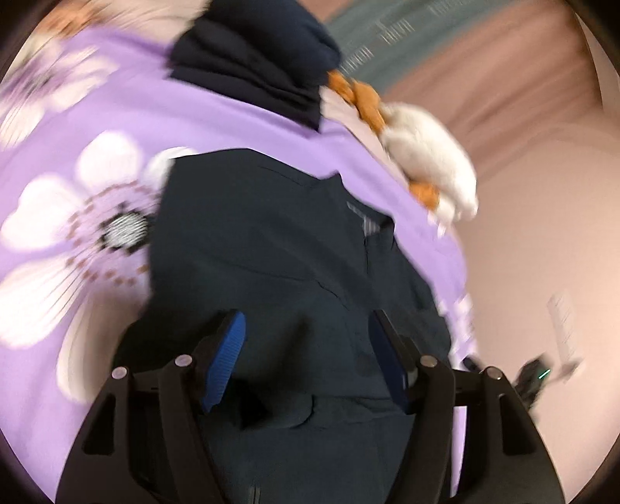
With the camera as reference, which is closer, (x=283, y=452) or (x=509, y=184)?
(x=283, y=452)

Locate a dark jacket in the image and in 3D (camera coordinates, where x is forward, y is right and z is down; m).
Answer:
(271, 248), at (0.224, -0.037, -0.006)

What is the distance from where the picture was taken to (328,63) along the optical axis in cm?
32.7

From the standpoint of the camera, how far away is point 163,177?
0.653 ft

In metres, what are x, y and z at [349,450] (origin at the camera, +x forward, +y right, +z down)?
(0.179, 0.040, 0.198)

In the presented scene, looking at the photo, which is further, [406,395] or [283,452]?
[283,452]

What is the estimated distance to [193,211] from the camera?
7.28 inches

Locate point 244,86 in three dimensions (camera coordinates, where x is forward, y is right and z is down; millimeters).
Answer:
(294, -102, -259)

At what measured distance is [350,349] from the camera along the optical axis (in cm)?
23.1

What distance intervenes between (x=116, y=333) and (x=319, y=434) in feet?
0.615

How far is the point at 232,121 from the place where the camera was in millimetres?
297

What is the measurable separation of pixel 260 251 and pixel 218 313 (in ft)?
0.250

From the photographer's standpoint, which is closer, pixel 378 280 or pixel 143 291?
pixel 143 291

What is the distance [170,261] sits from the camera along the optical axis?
0.523ft

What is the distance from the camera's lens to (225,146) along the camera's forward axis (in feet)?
0.900

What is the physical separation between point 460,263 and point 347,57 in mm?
982

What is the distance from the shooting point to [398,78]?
83.0 centimetres

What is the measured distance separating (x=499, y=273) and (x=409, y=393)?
4.145 ft

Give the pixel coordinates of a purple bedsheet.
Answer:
(217, 116)
